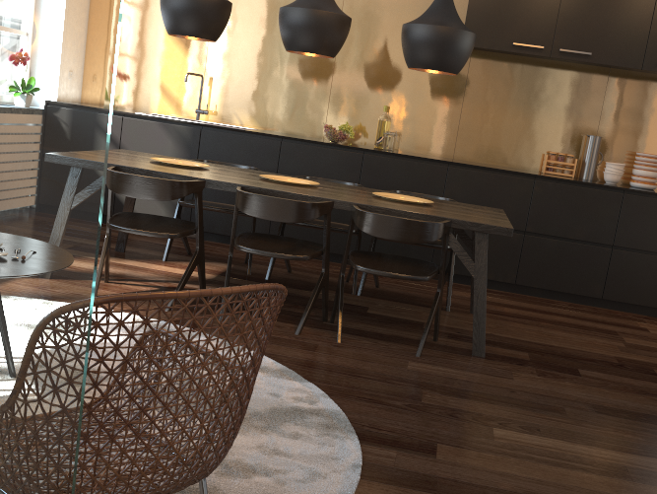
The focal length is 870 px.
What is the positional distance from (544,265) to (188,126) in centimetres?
287

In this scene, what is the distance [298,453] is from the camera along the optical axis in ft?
9.30

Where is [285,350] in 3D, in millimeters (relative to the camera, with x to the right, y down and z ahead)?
(-202, 483, 4044)

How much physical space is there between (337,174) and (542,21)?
185 cm

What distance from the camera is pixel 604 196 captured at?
6273 millimetres

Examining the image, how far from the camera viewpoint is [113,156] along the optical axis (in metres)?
5.10

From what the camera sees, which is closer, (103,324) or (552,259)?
(103,324)

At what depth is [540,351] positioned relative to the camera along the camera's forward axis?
4.77 metres

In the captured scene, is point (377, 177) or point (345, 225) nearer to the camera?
point (345, 225)

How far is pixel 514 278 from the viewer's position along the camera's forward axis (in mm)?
6441

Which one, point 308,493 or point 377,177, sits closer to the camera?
point 308,493

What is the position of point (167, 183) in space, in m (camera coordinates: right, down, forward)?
(-0.80, -0.31, 4.32)

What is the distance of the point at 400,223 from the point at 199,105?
11.5ft

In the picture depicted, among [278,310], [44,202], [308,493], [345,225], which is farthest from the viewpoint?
[345,225]

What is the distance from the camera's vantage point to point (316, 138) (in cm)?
712

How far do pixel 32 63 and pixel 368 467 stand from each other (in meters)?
2.15

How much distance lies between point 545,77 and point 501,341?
9.35ft

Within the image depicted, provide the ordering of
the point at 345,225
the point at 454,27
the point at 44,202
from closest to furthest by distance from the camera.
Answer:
the point at 44,202, the point at 454,27, the point at 345,225

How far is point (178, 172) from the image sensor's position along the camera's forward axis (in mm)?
4711

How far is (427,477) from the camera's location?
9.23 ft

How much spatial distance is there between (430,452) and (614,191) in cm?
382

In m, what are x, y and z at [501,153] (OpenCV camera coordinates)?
(1.39, -0.75, 7.03)

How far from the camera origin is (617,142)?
6.89m
